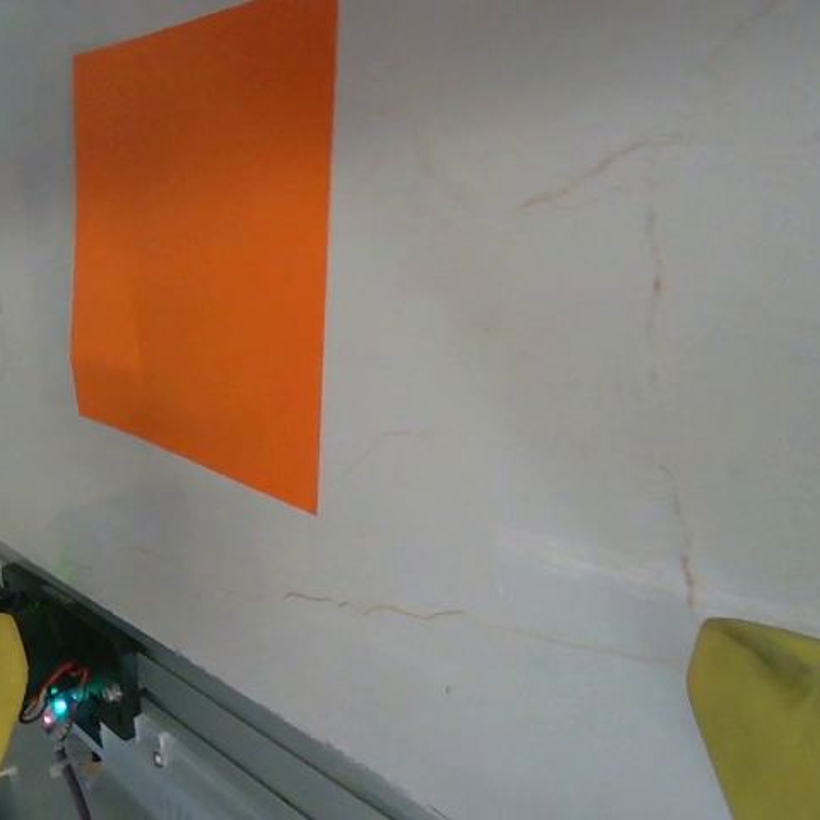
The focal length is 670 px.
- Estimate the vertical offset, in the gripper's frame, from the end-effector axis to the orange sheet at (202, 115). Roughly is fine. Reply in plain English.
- Go 6 centimeters up.
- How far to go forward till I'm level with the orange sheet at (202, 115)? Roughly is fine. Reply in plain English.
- Approximately 24 centimeters.
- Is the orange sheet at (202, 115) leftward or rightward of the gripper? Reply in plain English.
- Hmm, left.
